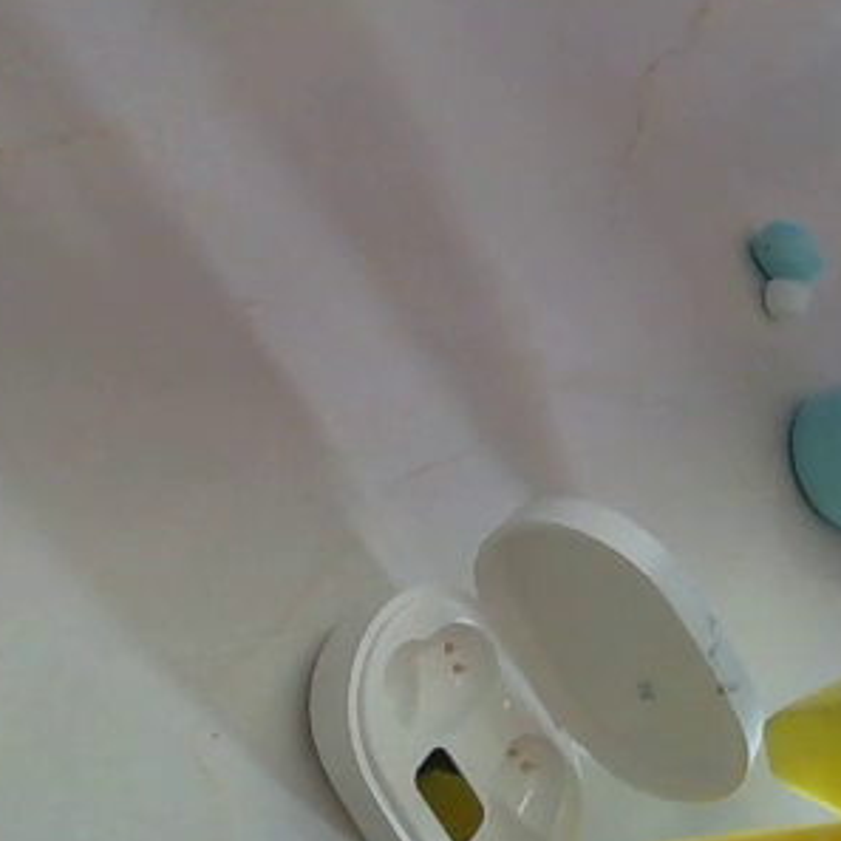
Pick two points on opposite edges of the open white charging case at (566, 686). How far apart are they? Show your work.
True span: about 6.8 cm
Edges: (355, 823), (703, 599)
Span in pixels = sqrt((703 - 355)^2 + (823 - 599)^2) = 414 px
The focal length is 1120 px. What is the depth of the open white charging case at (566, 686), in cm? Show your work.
Distance from the camera = focal length * true span / span in pixels = 1120 * 6.8 / 414 = 18.4 cm
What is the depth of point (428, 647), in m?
0.19
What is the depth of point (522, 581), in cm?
18.8
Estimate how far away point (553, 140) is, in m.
0.27
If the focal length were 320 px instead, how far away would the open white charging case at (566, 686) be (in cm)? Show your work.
Distance from the camera = focal length * true span / span in pixels = 320 * 6.8 / 414 = 5.3 cm
